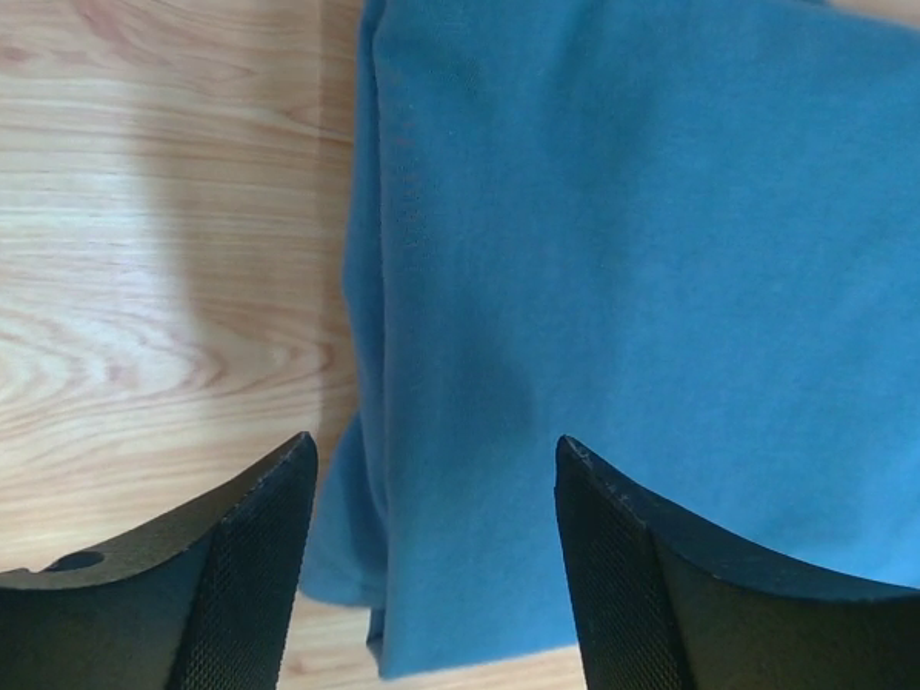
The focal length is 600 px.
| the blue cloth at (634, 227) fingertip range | 7.8 cm |
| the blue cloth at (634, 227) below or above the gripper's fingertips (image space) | above |
